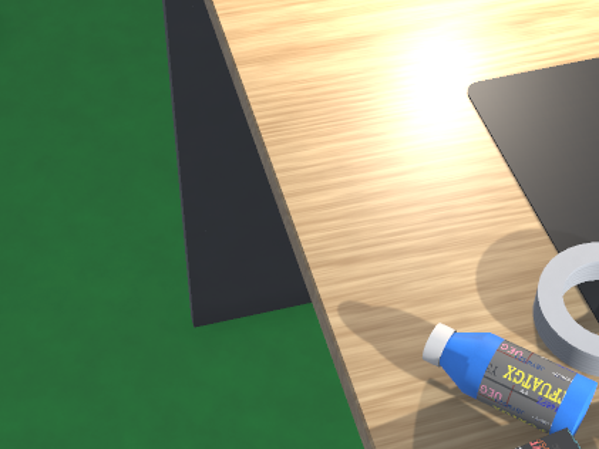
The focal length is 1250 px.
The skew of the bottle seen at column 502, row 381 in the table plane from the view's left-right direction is 31°.
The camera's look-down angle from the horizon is 49°.
